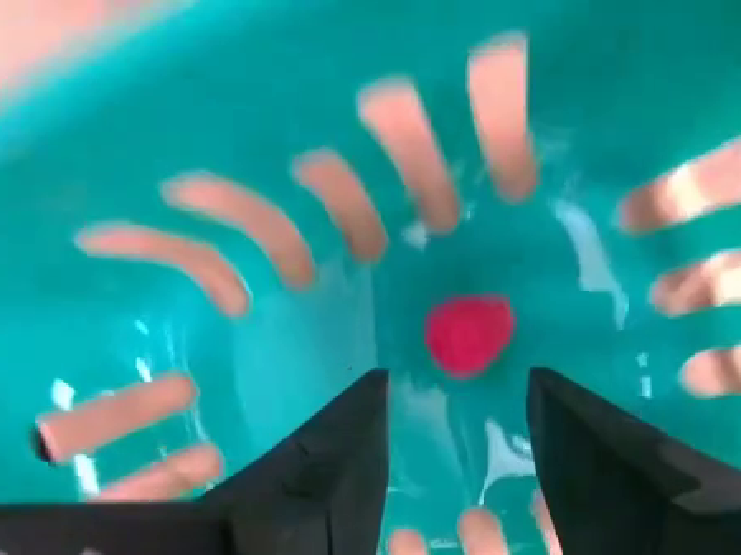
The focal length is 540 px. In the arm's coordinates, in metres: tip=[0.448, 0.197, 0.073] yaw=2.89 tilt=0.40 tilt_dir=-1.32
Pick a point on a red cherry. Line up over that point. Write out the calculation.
Red cherry: at (472, 321)
Where the gripper would land: (486, 351)
Gap right in the picture: about -0.005 m
Gap up in the picture: about 0.010 m
Picture right, in the arm's axes = (cos(yaw), sin(yaw)) = (cos(2.89), sin(2.89)) = (-0.969, 0.249)
Picture up, in the arm's axes = (-sin(yaw), cos(yaw)) = (-0.249, -0.969)
Move = gap right * picture right + gap up * picture up = -0.005 * (-0.969, 0.249) + 0.010 * (-0.249, -0.969) = (0.002, -0.011) m
Target = tip + move = (0.448, 0.197) + (0.002, -0.011) = (0.450, 0.186) m
Distance to move = sqrt(0.002^2 + (-0.011)^2) = 0.011 m
Lined up before the move (within 0.02 m)? 0.011 < 0.02, so yes
